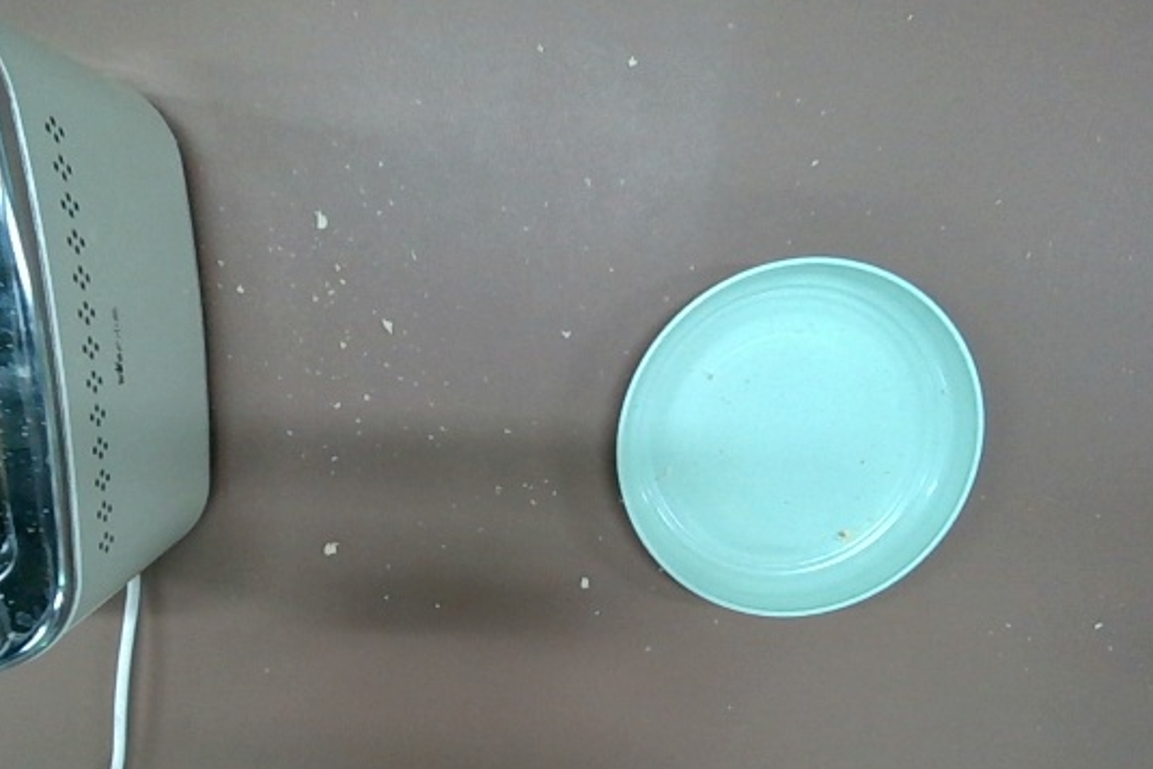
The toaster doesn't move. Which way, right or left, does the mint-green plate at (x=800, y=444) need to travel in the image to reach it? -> Left
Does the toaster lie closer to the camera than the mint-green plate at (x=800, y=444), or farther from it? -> Closer
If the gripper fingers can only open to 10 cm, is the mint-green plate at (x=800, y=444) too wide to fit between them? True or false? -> True
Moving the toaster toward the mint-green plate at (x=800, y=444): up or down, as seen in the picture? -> Down
